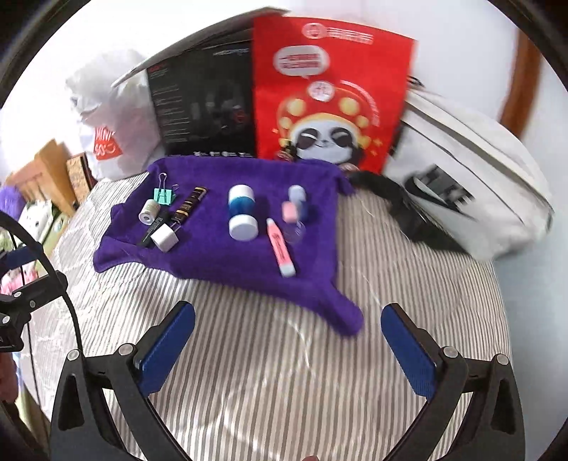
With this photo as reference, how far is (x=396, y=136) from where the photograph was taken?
0.996 ft

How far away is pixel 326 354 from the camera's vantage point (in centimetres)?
20.6

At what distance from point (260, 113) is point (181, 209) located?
0.198 meters

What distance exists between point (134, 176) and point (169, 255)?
312mm

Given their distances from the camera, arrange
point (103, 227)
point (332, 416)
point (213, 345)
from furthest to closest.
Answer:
point (103, 227) > point (213, 345) > point (332, 416)

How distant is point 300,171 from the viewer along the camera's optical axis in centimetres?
33.8

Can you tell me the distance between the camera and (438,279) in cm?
25.7

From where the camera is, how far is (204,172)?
359 mm

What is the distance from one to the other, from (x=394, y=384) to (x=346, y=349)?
0.073 m

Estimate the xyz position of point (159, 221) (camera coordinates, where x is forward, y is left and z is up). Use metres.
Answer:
(0.290, 0.196, 0.030)

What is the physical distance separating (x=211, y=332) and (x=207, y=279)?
62 millimetres

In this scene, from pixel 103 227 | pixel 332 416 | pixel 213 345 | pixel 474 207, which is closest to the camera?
pixel 332 416

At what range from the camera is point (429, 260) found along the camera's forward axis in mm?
279

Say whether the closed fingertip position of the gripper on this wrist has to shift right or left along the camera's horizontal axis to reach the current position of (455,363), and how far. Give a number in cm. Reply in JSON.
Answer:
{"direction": "right", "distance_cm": 6.0}

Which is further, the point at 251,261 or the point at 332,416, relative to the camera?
the point at 251,261

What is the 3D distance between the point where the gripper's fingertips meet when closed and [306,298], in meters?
0.096

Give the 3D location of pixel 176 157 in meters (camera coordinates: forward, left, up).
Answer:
(0.355, 0.213, 0.159)

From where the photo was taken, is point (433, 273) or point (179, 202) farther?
point (179, 202)

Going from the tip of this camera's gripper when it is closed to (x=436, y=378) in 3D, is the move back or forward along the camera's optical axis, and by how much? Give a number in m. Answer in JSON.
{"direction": "back", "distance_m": 0.077}

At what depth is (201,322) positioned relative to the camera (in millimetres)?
223

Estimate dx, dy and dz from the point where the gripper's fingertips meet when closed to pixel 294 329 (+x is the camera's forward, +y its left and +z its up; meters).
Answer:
(0.094, -0.005, -0.059)

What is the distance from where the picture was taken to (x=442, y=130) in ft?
0.771

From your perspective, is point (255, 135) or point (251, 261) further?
point (255, 135)

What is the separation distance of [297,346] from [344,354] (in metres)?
0.052

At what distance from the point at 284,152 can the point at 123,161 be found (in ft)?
1.113

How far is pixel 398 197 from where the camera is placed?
30.4 cm

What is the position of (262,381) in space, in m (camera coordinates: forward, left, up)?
(0.188, 0.027, -0.143)
